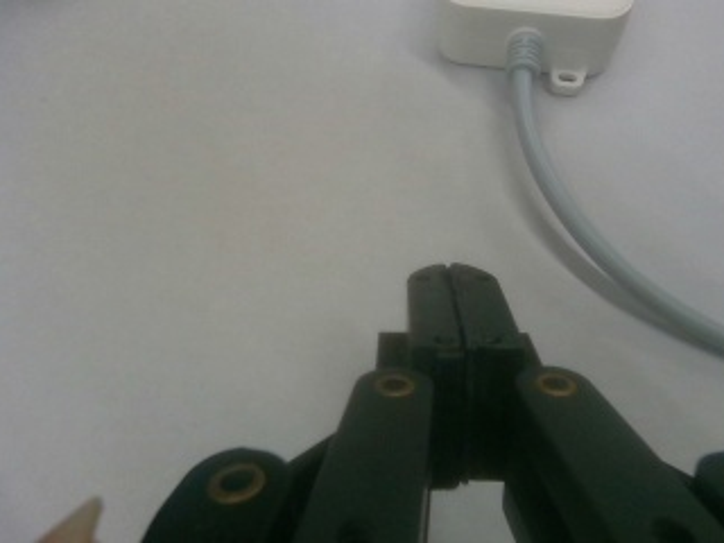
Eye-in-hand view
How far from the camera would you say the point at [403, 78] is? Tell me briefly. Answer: Depth: 20.0 centimeters.
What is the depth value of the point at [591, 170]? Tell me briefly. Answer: 17.3 centimeters, roughly.
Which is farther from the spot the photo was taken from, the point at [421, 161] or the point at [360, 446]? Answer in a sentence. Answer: It would be the point at [421, 161].
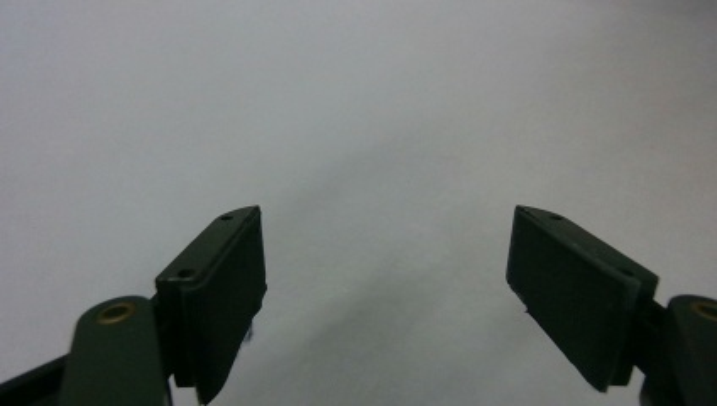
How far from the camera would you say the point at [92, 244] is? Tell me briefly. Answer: Depth: 16.0 centimeters.
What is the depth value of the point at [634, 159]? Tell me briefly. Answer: 15.8 centimeters, roughly.
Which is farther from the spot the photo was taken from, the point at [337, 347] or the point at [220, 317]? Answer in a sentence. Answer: It would be the point at [337, 347].
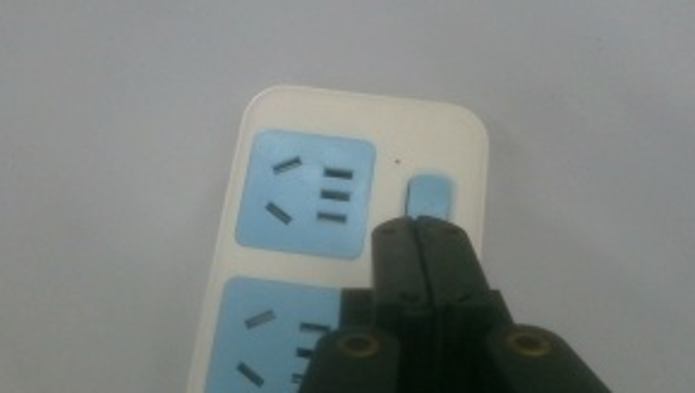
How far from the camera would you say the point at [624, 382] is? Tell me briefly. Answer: Depth: 15.5 centimeters.
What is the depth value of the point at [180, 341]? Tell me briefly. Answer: 16.3 centimeters, roughly.
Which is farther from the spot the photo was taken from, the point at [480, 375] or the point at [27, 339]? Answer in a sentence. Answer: It would be the point at [27, 339].
